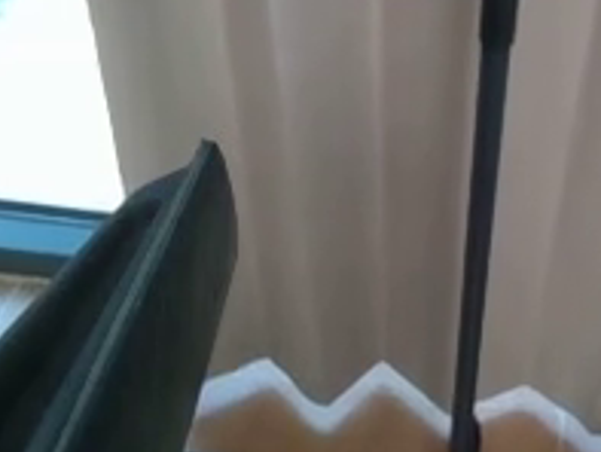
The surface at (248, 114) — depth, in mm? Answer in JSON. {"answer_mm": 1123}
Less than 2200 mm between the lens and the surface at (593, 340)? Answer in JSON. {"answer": true}
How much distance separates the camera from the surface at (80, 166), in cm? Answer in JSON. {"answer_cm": 162.4}
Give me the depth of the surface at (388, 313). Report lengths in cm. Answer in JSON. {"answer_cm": 134.5}
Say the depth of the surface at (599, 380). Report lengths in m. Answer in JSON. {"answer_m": 1.314}
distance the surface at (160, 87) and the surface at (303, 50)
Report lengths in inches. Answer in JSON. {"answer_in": 6.7}
